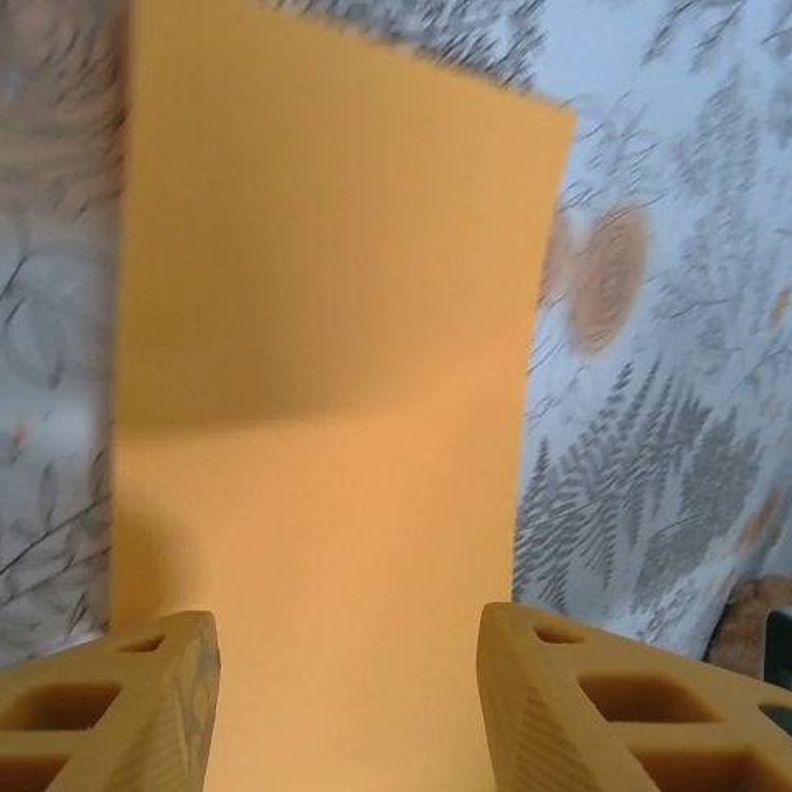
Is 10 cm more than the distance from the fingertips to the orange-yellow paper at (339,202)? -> Yep
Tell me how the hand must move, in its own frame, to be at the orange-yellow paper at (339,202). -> 0.2 cm left / 5.6 cm up / 3.3 cm forward
